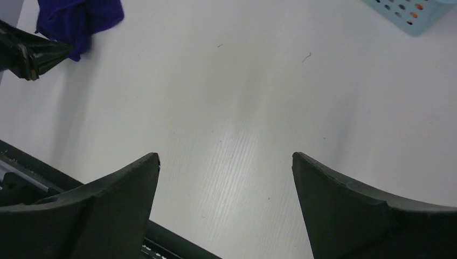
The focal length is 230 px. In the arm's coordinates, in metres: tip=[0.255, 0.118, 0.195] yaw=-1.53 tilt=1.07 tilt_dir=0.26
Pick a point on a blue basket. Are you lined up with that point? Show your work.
Blue basket: at (413, 14)
Spot straight below the gripper: (275, 160)
Error right in the picture ≈ 0.157 m
Error up in the picture ≈ 0.151 m
Picture right, in the arm's axes = (cos(yaw), sin(yaw)) = (cos(-1.53), sin(-1.53)) = (0.041, -0.999)
Picture up, in the arm's axes = (-sin(yaw), cos(yaw)) = (0.999, 0.041)
Move = error right × picture right + error up × picture up = 0.157 × (0.041, -0.999) + 0.151 × (0.999, 0.041) = (0.157, -0.151) m
Goal = tip + move = (0.255, 0.118) + (0.157, -0.151) = (0.412, -0.033) m
Distance to move = √(0.157² + (-0.151)²) = 0.218 m
Lined up (within 0.02 m)? 0.218 ≥ 0.02, so no
